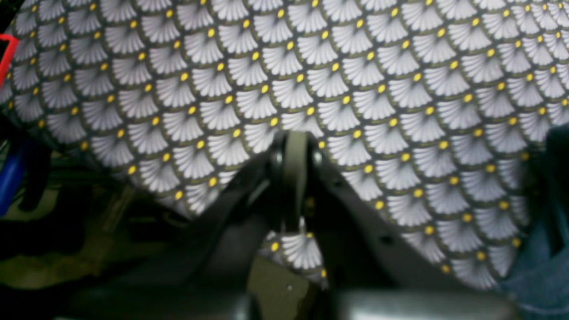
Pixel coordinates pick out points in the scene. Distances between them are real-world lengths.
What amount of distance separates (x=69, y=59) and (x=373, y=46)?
23.8 centimetres

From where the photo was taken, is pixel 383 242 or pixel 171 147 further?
pixel 171 147

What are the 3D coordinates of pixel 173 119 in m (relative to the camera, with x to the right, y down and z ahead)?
(-0.087, -0.032, 0.180)

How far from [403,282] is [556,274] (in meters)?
0.193

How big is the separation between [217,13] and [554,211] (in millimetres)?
288

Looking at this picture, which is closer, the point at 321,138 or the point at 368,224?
the point at 368,224

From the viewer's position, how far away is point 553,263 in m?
0.159

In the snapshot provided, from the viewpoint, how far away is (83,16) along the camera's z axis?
191mm

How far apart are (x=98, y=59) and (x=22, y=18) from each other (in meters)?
0.082

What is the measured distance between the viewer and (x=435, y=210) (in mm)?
171

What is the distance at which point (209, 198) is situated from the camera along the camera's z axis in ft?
0.562

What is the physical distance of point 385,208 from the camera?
172 millimetres

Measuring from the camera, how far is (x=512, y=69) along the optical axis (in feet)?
0.598

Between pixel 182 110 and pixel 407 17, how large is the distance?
18.8 centimetres

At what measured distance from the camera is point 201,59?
0.185 meters

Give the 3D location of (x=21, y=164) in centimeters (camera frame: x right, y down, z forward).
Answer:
(-27.2, 0.2, 24.0)

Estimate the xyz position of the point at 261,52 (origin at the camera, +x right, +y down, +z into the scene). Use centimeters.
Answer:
(-2.2, -8.5, 18.5)

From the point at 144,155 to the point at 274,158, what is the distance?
0.414 ft

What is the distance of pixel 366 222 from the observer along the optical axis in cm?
6.7

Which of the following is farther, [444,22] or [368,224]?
[444,22]

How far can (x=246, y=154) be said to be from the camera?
176mm
